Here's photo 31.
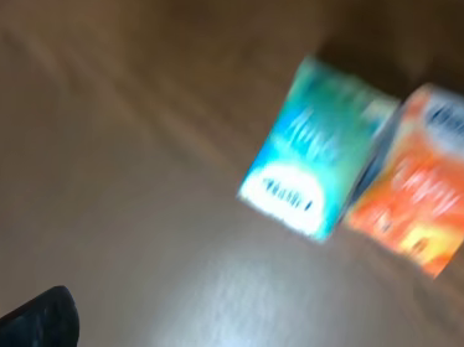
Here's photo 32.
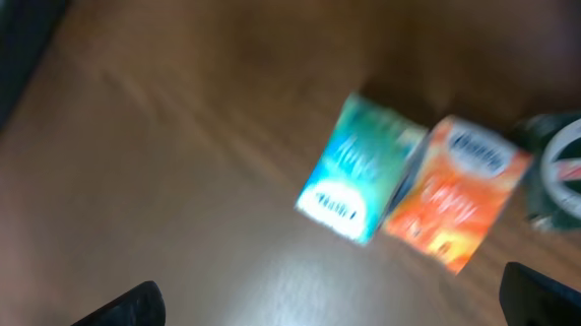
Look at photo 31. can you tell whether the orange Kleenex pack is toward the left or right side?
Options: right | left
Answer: right
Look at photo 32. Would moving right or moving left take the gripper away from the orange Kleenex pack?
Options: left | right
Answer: left
